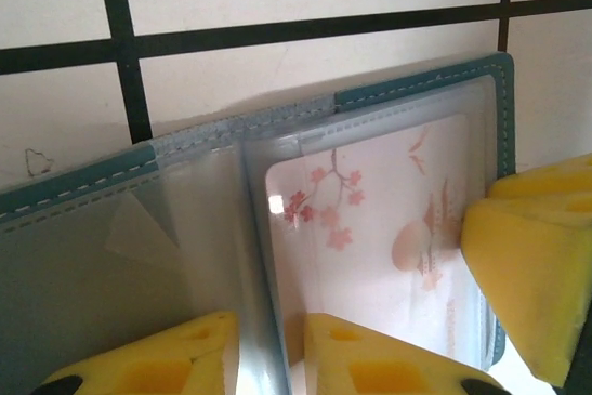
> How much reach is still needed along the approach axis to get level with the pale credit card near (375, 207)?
The pale credit card near (375, 207): 0.019m.
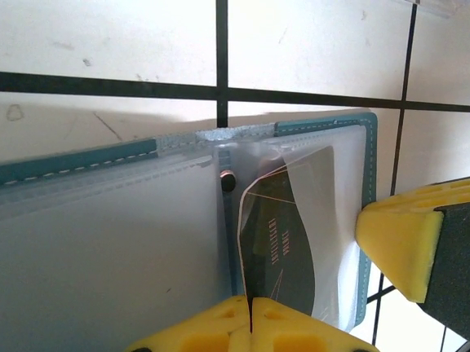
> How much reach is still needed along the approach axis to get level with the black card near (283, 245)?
The black card near (283, 245): 0.020m.
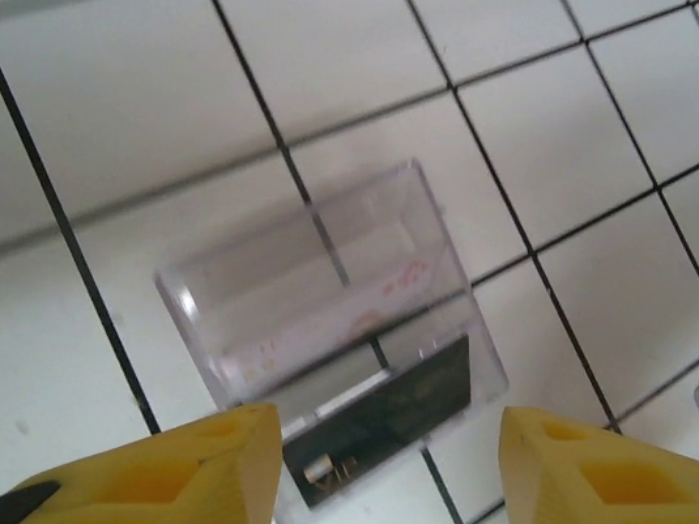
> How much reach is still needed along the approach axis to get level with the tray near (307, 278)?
The tray near (307, 278): 0.139m.
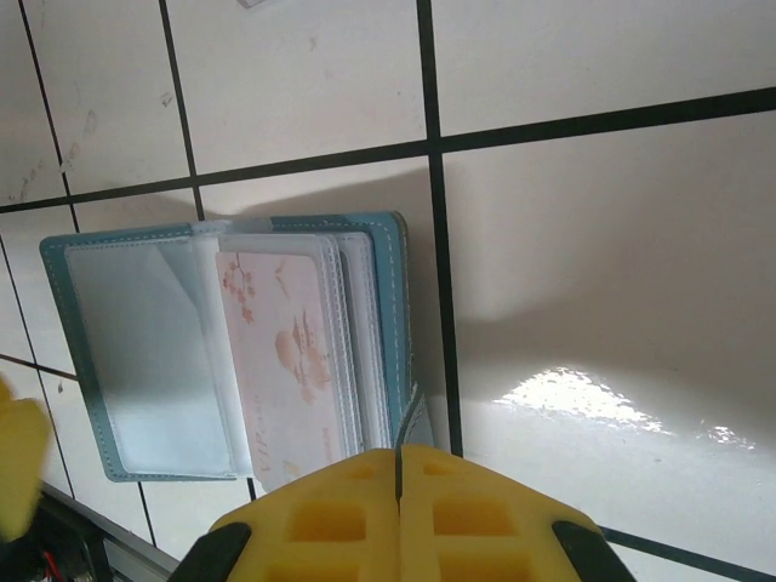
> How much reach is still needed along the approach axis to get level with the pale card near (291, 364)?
The pale card near (291, 364): 0.049m.
